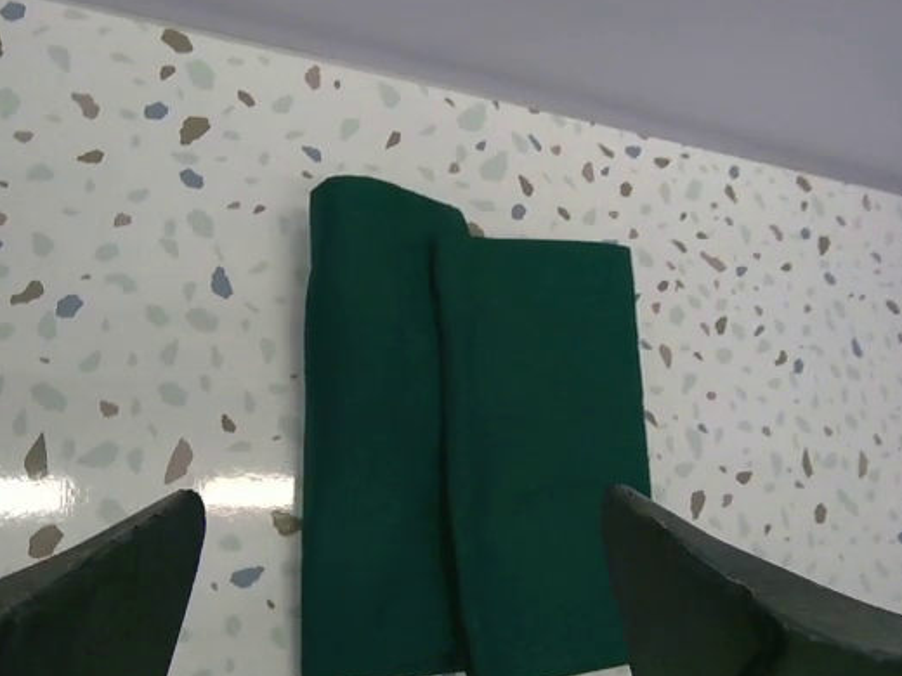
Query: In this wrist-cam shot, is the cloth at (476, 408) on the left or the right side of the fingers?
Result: Right.
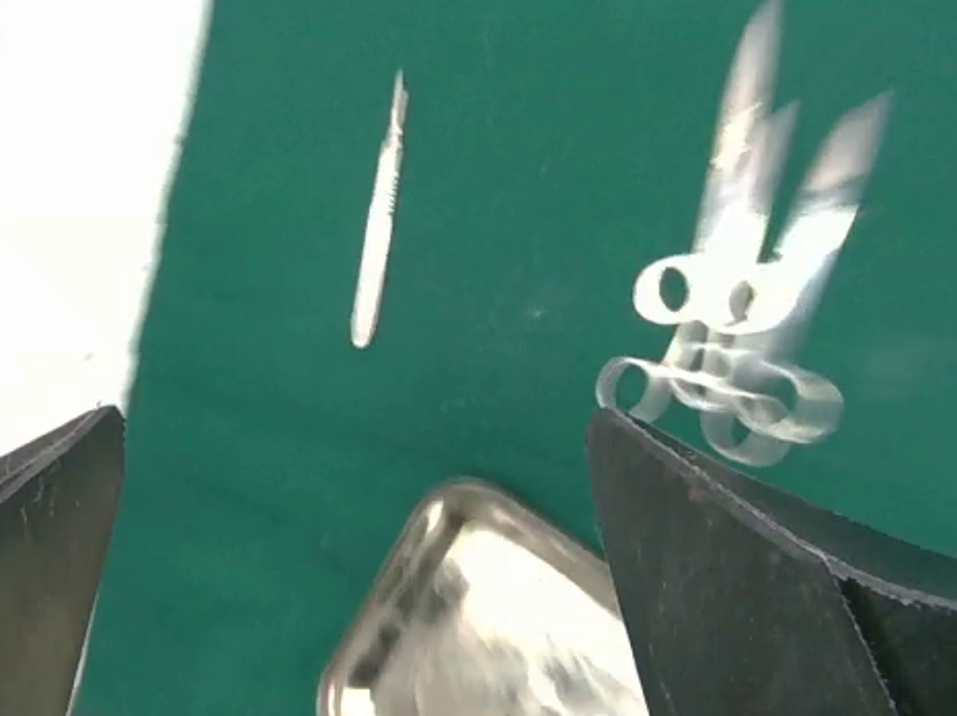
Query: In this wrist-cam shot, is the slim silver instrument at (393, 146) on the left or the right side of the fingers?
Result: Right.
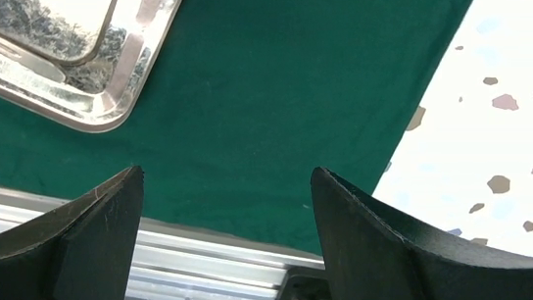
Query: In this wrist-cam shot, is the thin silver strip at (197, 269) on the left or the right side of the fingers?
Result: Left.
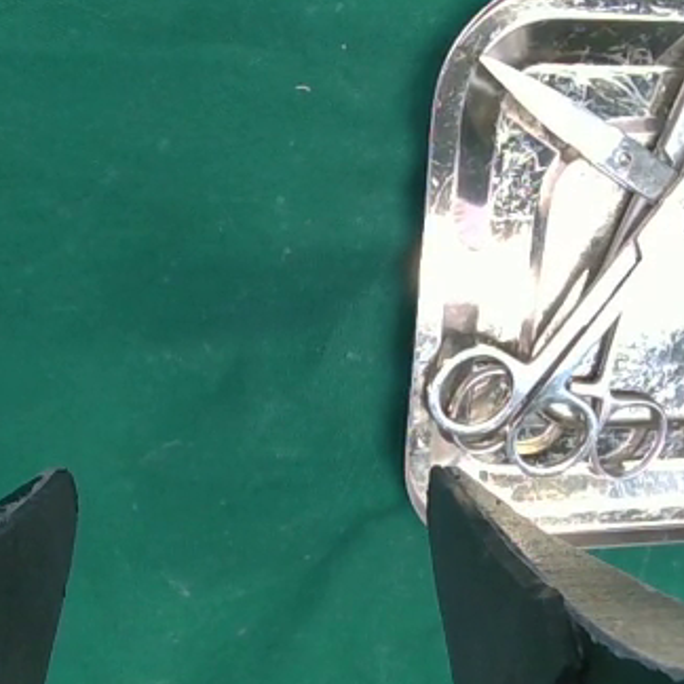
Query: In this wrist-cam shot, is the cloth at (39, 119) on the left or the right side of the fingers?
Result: Left.
